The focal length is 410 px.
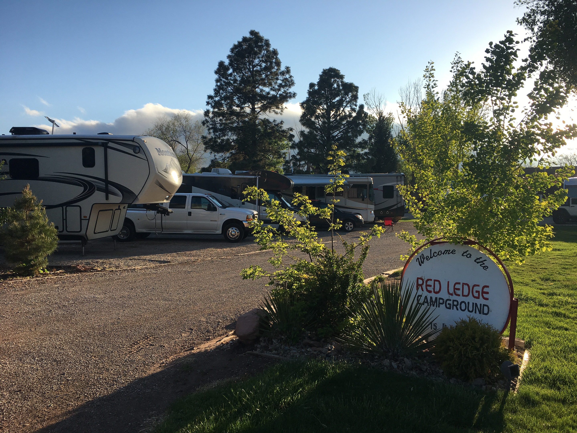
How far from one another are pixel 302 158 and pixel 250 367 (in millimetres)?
40196

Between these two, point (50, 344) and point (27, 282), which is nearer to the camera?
point (50, 344)

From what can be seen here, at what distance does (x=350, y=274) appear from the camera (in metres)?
4.70

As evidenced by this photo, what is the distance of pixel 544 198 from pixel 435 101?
1921mm

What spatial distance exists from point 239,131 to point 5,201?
2603 cm

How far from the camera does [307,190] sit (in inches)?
908

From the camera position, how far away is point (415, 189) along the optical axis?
5156 millimetres

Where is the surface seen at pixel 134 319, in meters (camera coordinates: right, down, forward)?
(-2.35, 1.58, 6.21)

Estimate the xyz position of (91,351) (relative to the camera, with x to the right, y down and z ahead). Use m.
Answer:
(-2.40, 1.64, 4.96)

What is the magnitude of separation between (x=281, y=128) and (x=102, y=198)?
90.0ft

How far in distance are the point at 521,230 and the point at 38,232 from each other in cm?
962

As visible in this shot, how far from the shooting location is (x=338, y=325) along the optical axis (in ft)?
15.0

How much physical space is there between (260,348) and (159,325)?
6.88ft

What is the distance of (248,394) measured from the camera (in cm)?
339

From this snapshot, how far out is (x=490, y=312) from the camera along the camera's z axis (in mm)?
4059

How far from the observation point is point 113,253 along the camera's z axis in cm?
1318

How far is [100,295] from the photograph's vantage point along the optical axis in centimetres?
774

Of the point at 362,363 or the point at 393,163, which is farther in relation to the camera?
the point at 393,163

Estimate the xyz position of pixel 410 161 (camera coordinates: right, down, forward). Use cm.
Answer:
(167, -75, 558)

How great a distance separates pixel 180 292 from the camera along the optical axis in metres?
7.94

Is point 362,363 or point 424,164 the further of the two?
point 424,164

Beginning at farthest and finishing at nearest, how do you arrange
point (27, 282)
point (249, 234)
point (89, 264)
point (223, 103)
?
point (223, 103)
point (249, 234)
point (89, 264)
point (27, 282)

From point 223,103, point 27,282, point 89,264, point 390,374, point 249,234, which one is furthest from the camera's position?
point 223,103
